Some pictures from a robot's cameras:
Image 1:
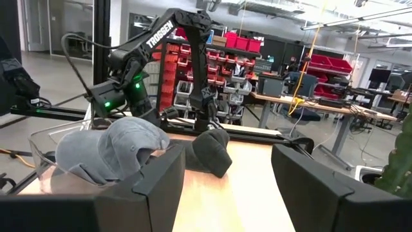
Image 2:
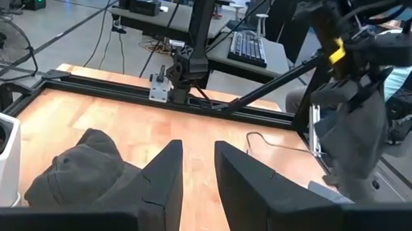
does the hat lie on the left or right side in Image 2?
left

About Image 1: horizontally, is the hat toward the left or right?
left

